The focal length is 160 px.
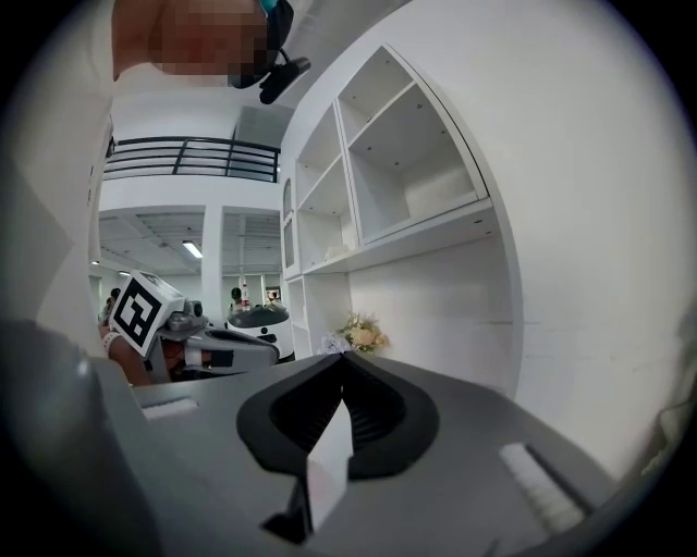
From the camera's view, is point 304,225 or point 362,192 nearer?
point 362,192

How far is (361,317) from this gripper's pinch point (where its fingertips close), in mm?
668

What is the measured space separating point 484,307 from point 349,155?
0.567 metres

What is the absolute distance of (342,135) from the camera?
1.401 ft

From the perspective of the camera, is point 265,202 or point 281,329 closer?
point 281,329

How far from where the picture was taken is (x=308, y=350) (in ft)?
2.937

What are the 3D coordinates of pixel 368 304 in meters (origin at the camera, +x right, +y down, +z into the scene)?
(0.096, 0.133, 0.744)

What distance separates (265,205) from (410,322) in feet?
7.218

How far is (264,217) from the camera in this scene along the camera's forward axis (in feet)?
7.041

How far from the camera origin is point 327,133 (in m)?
0.616

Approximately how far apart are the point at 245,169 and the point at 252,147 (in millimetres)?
412

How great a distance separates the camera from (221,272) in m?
1.651

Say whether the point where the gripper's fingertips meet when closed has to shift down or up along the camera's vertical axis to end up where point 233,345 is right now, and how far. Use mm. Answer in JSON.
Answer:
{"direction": "down", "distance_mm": 21}

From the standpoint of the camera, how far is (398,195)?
51.4 cm

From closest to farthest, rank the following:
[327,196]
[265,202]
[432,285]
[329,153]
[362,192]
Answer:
1. [362,192]
2. [432,285]
3. [327,196]
4. [329,153]
5. [265,202]

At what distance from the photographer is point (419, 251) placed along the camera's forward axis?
491mm

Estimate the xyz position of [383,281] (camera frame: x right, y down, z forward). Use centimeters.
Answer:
(14.8, 2.5, 66.7)

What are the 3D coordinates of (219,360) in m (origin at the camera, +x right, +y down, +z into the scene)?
(-0.131, 0.088, 0.133)

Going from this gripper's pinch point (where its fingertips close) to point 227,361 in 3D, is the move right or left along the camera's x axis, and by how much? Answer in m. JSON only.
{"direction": "left", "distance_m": 0.118}

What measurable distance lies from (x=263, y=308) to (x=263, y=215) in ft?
5.003

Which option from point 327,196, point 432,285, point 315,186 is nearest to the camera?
point 432,285

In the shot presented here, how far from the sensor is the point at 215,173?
1744 millimetres

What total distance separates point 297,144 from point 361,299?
5.763 feet

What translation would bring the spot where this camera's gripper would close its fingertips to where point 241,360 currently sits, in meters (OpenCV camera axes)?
(-0.105, 0.037, 0.038)

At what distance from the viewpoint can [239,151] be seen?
188.5 cm

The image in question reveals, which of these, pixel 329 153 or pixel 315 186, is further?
pixel 329 153

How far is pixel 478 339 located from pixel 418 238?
13.44 inches
